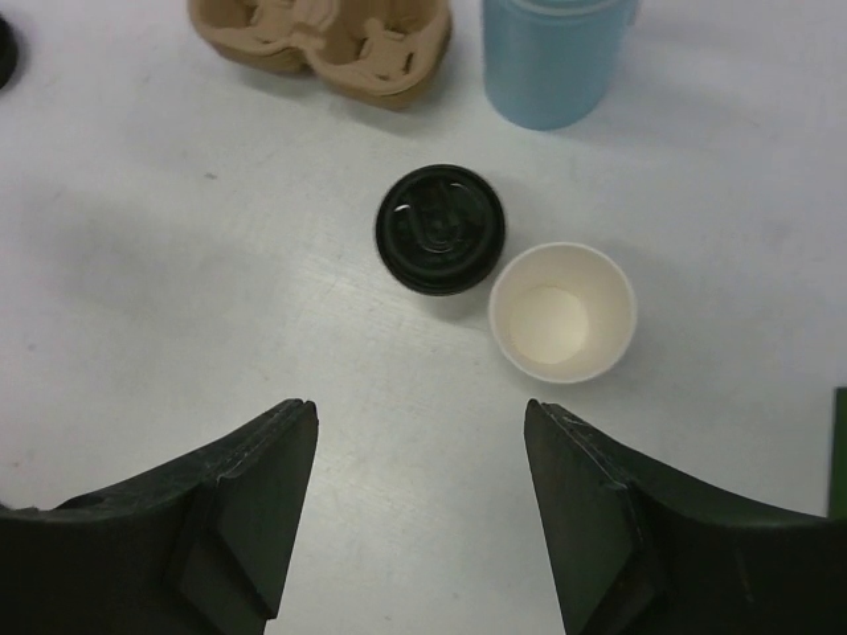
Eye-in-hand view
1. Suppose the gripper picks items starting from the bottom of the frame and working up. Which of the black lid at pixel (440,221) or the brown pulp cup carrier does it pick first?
the black lid
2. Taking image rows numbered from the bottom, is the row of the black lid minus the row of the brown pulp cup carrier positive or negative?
negative
